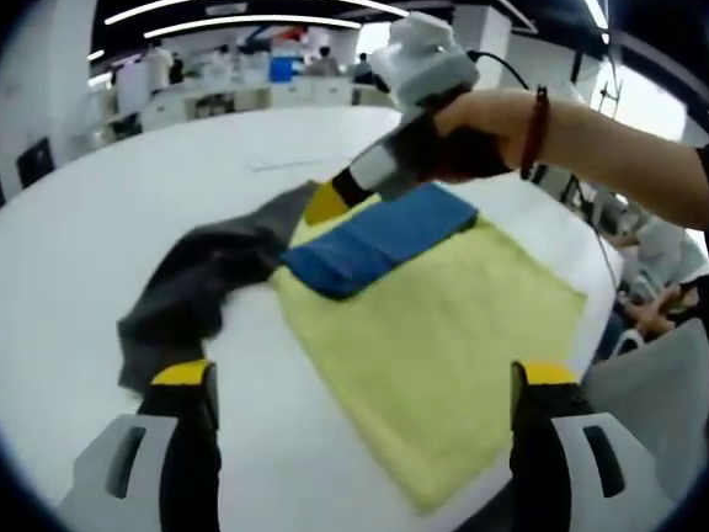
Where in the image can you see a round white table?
(70,274)

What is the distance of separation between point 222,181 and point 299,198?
0.166 m

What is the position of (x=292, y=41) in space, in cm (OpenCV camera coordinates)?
(-153.5, -528.3, 435.9)

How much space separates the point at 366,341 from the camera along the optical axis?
0.733 ft

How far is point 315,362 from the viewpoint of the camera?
0.204 meters

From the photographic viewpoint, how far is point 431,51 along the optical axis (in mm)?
127

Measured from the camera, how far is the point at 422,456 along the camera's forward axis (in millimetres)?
151

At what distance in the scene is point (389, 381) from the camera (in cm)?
19.8

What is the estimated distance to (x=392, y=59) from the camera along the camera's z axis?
141mm

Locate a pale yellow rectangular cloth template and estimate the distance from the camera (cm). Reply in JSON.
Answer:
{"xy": [438, 336], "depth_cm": 23.3}

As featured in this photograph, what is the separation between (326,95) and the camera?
2.082 metres

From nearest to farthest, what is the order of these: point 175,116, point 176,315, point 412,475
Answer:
point 412,475, point 176,315, point 175,116

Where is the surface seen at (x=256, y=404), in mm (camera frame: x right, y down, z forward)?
(-75, 106, 169)

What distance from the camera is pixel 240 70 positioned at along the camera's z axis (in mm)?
1647

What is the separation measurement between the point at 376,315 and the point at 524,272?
0.239 meters

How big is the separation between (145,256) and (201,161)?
30.5 cm

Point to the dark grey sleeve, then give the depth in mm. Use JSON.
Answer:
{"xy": [192, 292], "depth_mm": 215}

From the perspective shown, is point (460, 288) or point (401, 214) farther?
point (401, 214)

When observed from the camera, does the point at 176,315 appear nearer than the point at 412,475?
No

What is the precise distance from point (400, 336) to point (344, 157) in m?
0.431
